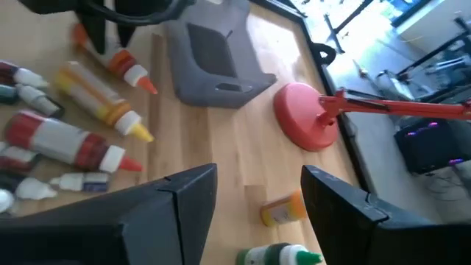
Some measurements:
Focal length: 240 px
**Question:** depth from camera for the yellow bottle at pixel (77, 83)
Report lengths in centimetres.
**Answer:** 26.0 centimetres

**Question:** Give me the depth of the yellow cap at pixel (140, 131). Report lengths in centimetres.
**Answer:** 27.9 centimetres

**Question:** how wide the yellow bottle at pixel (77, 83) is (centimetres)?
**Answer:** 3.4 centimetres

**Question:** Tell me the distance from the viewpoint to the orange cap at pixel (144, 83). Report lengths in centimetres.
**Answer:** 31.3 centimetres

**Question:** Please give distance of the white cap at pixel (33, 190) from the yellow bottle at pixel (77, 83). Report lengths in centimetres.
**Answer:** 11.7 centimetres

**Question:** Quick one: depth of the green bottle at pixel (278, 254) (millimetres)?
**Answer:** 229 millimetres

